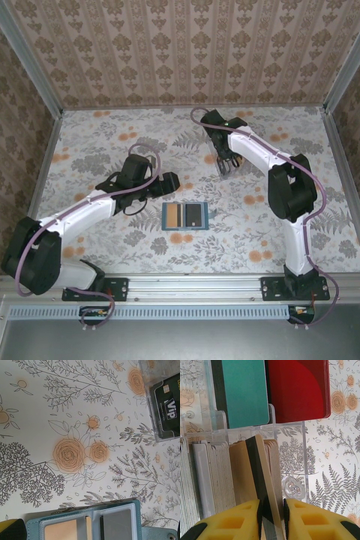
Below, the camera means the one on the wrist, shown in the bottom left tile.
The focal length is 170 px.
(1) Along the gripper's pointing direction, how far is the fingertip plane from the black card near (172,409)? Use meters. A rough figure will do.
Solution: 0.21
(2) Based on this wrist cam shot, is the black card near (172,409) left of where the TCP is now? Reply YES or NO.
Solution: NO.
